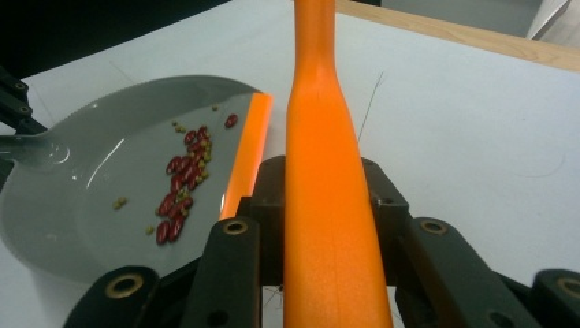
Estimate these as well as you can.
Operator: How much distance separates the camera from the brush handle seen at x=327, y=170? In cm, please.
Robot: about 8.4 cm
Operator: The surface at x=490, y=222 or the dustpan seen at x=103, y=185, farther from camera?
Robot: the dustpan seen at x=103, y=185
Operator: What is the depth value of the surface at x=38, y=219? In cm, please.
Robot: about 19.1 cm
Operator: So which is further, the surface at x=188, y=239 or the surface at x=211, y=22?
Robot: the surface at x=211, y=22
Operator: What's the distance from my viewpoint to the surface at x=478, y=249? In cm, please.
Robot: about 17.1 cm
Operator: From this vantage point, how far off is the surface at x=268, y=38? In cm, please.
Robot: about 39.7 cm
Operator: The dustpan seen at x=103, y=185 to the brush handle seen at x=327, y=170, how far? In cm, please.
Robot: about 22.0 cm
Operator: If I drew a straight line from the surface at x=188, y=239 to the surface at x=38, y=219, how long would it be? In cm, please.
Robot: about 9.7 cm
